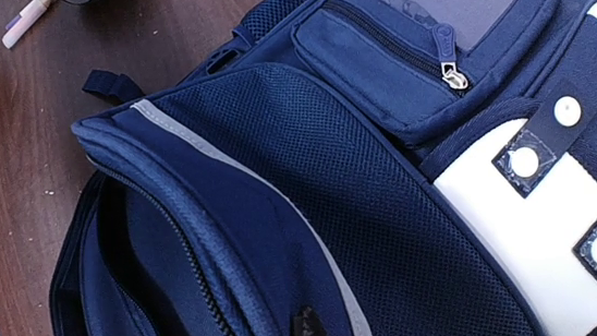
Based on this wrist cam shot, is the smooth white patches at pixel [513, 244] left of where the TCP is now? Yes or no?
No
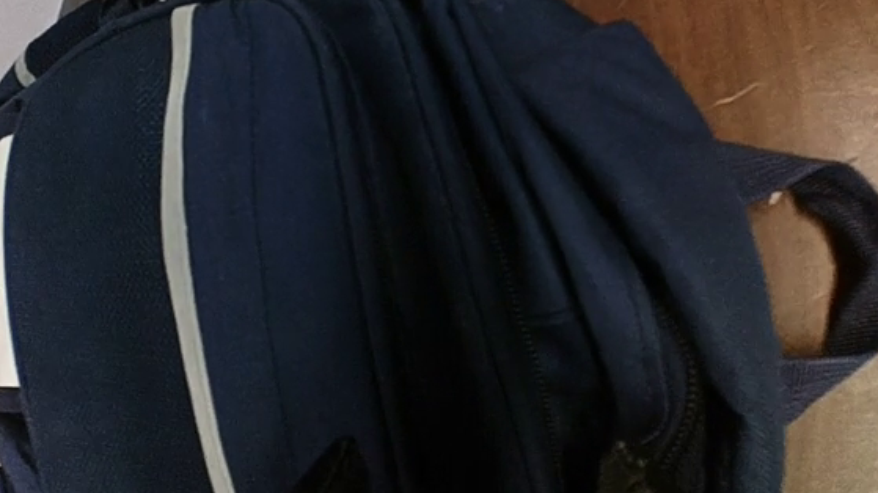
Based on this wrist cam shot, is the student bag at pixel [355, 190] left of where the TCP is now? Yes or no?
Yes
